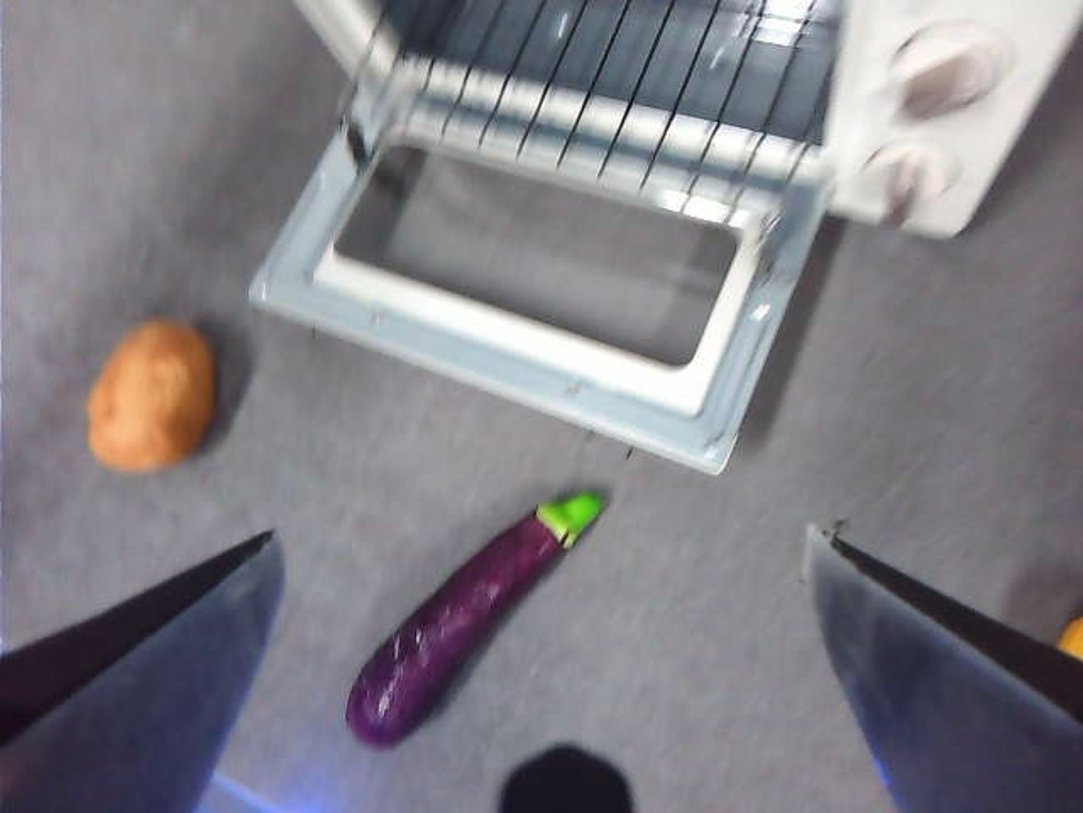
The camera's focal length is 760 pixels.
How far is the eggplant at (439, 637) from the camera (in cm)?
38.4
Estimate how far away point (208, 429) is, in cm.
48.1
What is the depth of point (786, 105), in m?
0.411
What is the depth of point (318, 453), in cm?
46.2
